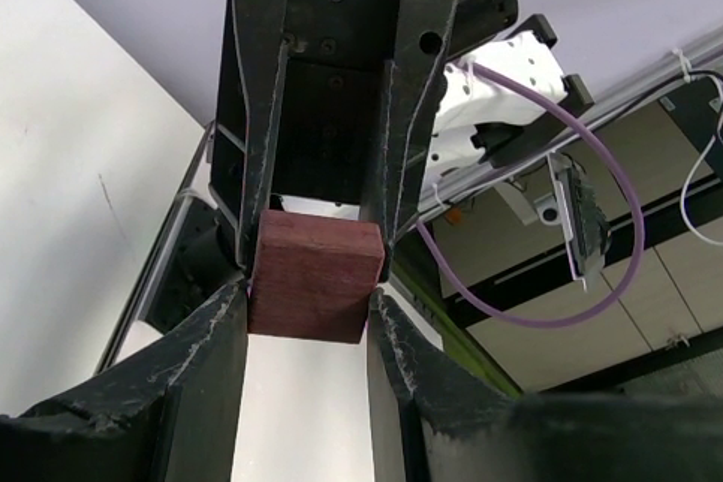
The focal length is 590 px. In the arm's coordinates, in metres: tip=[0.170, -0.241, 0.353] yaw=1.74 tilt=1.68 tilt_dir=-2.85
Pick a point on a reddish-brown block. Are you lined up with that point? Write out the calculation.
Reddish-brown block: at (318, 268)
Spot straight below the gripper: (305, 303)
Offset right in the picture ≈ -0.007 m (as if seen from straight overhead; perspective puts the point's pixel right of the landing spot)
Offset up in the picture ≈ 0.000 m
Picture right, in the arm's axes = (cos(yaw), sin(yaw)) = (cos(1.74), sin(1.74)) = (-0.168, 0.986)
Picture up, in the arm's axes = (-sin(yaw), cos(yaw)) = (-0.986, -0.168)
Move = offset right × picture right + offset up × picture up = -0.007 × (-0.168, 0.986) + 0.000 × (-0.986, -0.168) = (0.001, -0.007) m
Goal = tip + move = (0.170, -0.241) + (0.001, -0.007) = (0.171, -0.248) m
Length of the move = √(0.001² + (-0.007)²) = 0.007 m
Lined up (within 0.02 m)? 0.007 < 0.02, so yes
